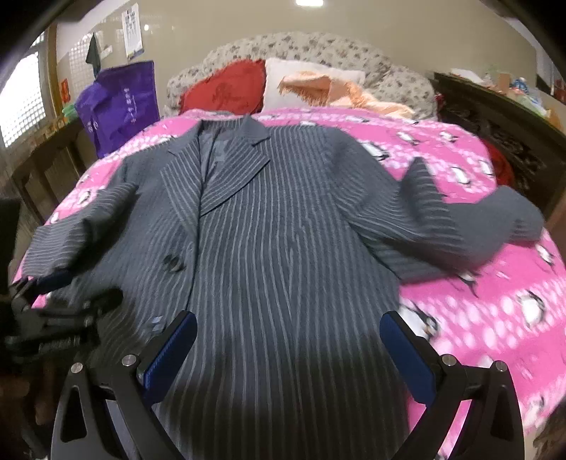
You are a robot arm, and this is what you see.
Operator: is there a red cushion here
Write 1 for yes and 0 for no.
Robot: 1
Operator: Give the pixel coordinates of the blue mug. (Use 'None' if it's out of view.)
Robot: None
